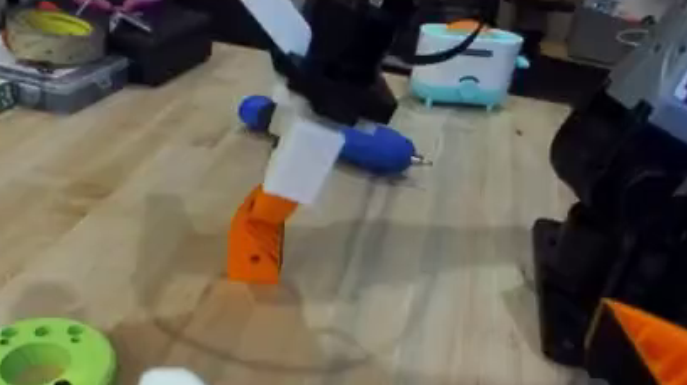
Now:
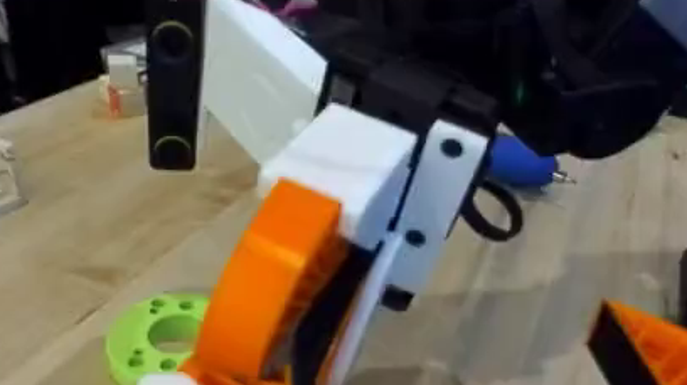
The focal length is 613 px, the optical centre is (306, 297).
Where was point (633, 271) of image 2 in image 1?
[490, 244]
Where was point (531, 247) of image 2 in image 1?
[397, 231]
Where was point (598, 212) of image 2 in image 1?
[455, 191]
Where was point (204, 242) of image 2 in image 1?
[59, 259]
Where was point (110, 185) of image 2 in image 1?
out of view
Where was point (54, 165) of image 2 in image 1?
out of view
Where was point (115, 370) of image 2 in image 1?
out of view
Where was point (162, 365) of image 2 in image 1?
out of view
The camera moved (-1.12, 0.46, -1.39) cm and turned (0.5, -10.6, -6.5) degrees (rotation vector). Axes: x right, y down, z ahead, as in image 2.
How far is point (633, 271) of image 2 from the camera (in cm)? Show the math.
Same point in image 1: (490, 244)
Lens distortion: small
With the camera's turn undone = (490, 244) rotated by (-0.5, 10.6, 6.5) degrees = (627, 275)
Parallax in x = 627 − 633 = -6 px, too small to triangulate
Depth ≈ 52.5 cm
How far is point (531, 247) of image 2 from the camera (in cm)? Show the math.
Same point in image 1: (397, 231)
Lens distortion: small
With the camera's turn undone = (397, 231) rotated by (-0.5, 10.6, 6.5) degrees = (524, 251)
Parallax in x = 524 − 531 = -7 px, too small to triangulate
Depth ≈ 54.2 cm
